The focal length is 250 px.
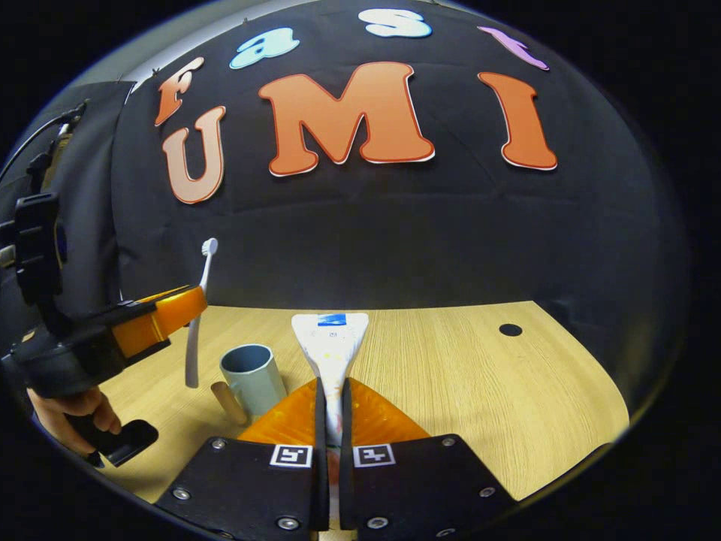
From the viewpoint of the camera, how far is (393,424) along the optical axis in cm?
8.6

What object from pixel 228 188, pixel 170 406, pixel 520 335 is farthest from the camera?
pixel 228 188

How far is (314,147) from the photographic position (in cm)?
44.5

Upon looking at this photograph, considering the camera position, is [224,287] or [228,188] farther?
[224,287]

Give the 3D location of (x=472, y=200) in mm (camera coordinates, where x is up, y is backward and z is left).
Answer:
(162, -441, -236)

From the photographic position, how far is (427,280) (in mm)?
534

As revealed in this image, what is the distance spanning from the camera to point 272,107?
412 millimetres

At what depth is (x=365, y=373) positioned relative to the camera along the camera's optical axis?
0.350 m

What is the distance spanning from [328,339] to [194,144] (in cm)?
72.2

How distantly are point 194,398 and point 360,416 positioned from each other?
0.349 meters

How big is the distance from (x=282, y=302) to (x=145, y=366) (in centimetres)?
41.4

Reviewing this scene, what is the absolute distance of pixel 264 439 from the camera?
6.7 centimetres

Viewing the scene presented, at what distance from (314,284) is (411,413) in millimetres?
412

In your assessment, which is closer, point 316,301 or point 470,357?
point 470,357

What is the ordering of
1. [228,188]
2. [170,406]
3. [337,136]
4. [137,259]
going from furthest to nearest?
[137,259]
[228,188]
[337,136]
[170,406]

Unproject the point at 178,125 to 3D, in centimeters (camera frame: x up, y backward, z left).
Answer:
(54.2, -45.4, 55.1)

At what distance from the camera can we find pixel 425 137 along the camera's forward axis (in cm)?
40.2

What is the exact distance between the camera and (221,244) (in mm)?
577

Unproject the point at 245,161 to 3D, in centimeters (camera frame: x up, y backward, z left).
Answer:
(30.5, -47.6, 26.6)

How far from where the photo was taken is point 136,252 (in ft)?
1.843

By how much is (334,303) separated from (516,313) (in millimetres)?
455

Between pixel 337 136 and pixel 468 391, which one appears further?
pixel 337 136

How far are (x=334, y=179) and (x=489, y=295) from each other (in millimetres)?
466
